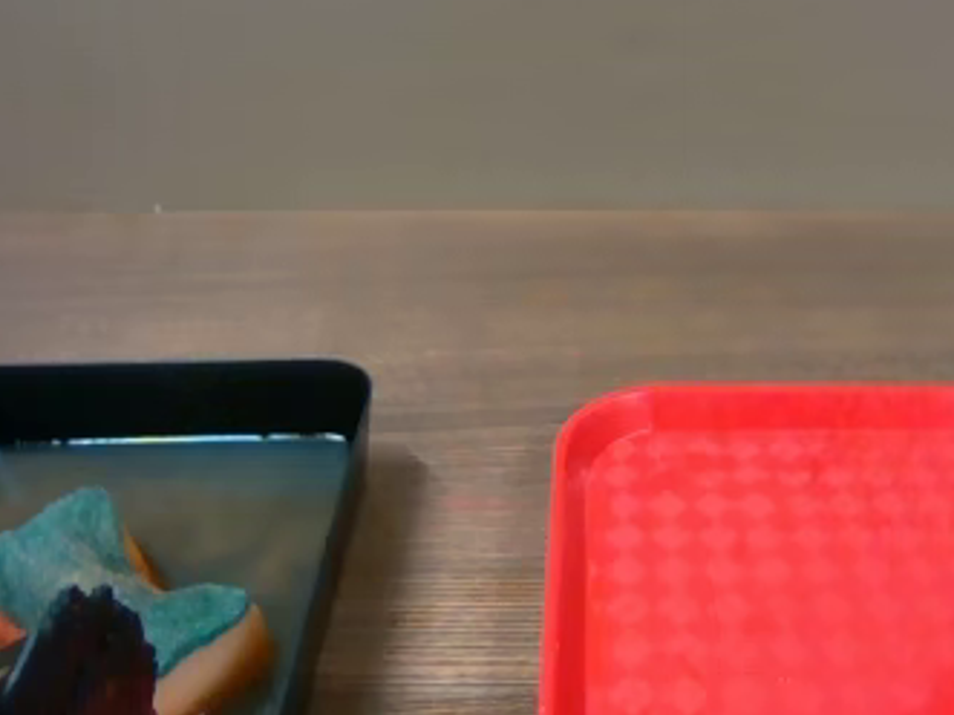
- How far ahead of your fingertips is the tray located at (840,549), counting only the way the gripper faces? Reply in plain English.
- Something like 20 cm.
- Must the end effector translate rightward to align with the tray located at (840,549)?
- yes
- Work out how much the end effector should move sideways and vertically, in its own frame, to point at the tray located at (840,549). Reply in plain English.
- It's 8 cm right and 16 cm down in the gripper's frame.
